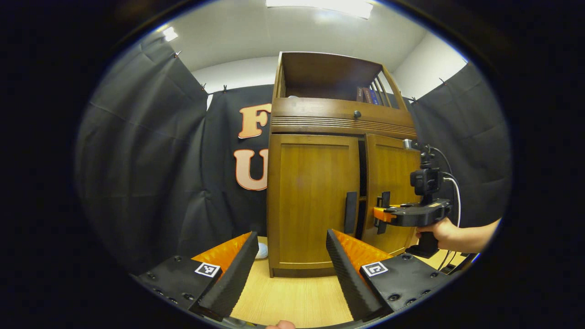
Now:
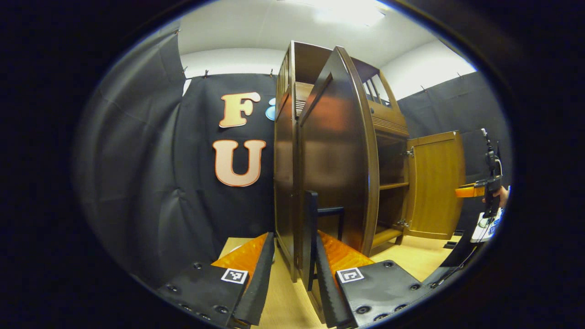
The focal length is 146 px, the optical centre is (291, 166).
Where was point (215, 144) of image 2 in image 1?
[235, 153]
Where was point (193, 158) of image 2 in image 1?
[218, 165]
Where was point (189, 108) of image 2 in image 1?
[213, 121]
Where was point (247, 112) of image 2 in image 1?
[262, 123]
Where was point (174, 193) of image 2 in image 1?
[201, 193]
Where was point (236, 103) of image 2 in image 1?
[252, 116]
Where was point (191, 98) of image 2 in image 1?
[214, 112]
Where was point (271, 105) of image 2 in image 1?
hidden
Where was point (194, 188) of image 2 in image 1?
[218, 190]
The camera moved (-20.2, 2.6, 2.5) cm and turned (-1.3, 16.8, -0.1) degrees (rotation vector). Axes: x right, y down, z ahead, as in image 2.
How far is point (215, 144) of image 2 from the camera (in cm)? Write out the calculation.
In image 1: (235, 153)
Lens distortion: too large to triangulate
Estimated depth: about 83.1 cm
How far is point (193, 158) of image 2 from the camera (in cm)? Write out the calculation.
In image 1: (218, 165)
Lens distortion: too large to triangulate
Estimated depth: about 80.7 cm
